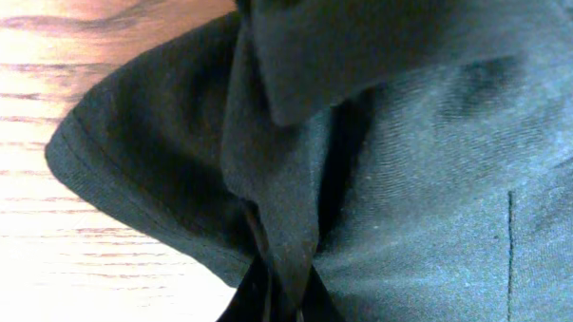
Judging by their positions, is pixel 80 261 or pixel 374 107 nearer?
pixel 374 107

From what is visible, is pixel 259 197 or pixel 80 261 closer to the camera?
pixel 259 197

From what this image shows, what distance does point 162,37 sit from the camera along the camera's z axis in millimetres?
68

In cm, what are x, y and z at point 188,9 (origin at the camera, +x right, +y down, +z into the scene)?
(-2.1, -3.3, 6.6)

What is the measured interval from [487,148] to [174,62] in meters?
0.079

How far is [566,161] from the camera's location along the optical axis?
0.278 feet

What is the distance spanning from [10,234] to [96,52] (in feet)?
0.219

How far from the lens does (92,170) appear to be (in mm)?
79

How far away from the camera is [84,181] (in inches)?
3.20

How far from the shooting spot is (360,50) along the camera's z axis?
0.068 metres

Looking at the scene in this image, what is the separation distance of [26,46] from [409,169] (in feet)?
0.313

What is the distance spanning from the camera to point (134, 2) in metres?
0.065

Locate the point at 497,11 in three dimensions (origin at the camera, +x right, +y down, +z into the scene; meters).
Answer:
(0.046, -0.032, 0.066)

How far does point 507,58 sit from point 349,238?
59 mm

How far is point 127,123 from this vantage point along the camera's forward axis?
0.074 m

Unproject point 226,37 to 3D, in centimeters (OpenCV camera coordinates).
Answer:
(-1.3, -2.7, 6.6)

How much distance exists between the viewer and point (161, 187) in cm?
8.2

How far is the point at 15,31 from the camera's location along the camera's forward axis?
6.7 cm

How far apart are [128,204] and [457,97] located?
0.088 meters
